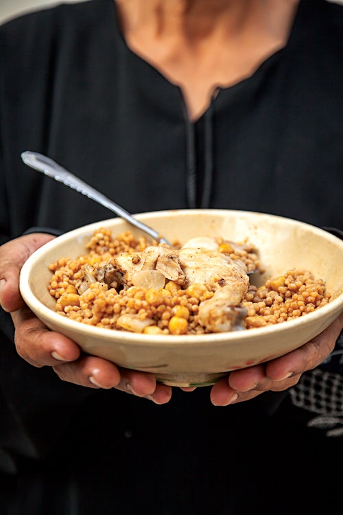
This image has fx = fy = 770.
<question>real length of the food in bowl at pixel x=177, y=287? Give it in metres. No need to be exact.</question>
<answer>0.21 m</answer>
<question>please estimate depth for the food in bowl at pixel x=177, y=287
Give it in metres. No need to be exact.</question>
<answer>0.58 m</answer>
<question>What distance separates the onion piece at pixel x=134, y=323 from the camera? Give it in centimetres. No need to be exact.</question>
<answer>52 cm</answer>
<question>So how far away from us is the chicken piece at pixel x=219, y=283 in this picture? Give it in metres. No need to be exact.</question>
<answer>0.57 m</answer>
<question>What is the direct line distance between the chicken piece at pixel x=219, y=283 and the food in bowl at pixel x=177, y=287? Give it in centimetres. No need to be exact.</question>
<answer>3 cm</answer>
